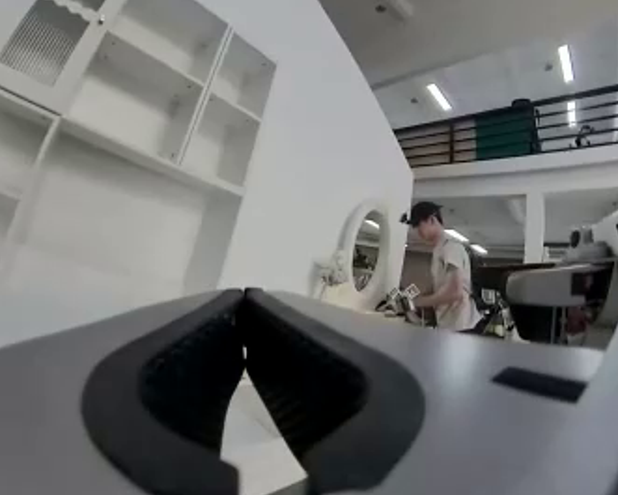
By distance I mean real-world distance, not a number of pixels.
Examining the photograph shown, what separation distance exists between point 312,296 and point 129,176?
124.9 cm

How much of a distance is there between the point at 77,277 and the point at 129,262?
212mm

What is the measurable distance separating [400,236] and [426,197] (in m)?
2.550

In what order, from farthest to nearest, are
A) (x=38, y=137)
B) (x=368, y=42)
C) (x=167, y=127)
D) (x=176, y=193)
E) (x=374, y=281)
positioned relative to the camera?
(x=368, y=42) → (x=374, y=281) → (x=176, y=193) → (x=167, y=127) → (x=38, y=137)

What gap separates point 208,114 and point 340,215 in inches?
43.51

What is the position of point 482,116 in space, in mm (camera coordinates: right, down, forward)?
(3047, -1958, 4261)

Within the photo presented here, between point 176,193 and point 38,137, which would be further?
point 176,193

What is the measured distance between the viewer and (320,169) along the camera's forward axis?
1680 mm

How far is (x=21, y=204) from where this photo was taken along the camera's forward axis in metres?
0.492

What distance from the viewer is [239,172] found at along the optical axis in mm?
1071

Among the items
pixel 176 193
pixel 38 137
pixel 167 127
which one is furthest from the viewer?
pixel 176 193

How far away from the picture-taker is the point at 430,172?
459.5 centimetres

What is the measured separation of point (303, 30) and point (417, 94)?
559.3 cm

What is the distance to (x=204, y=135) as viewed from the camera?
1.109 metres

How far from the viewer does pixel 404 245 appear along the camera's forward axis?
261.6cm

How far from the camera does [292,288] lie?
1.658m

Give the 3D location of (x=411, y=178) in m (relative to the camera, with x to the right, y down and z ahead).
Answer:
(0.992, -0.610, 2.661)

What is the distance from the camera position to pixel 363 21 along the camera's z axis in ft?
15.149

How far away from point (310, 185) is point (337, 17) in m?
5.022

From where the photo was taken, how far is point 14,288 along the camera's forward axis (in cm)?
65.3

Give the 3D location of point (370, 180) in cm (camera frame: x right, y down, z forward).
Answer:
(47.2, -48.4, 211.5)

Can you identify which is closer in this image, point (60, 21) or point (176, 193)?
point (60, 21)

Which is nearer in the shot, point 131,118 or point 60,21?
point 60,21
